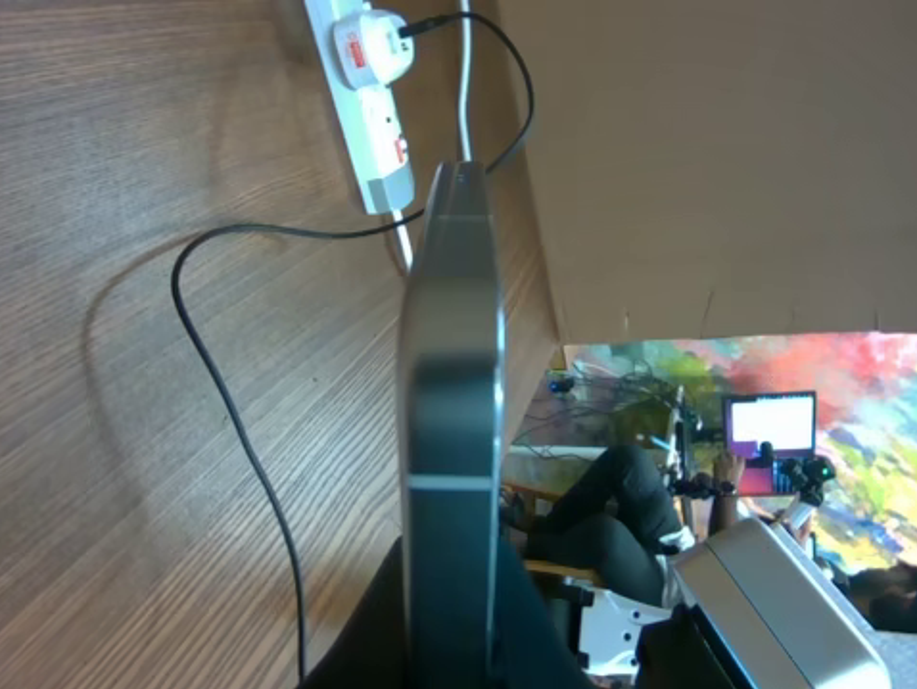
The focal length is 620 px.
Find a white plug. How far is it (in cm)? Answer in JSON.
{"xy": [375, 54], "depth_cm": 44.2}
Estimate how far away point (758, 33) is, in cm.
71.0
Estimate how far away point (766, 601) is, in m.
0.132
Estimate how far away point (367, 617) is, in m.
0.067
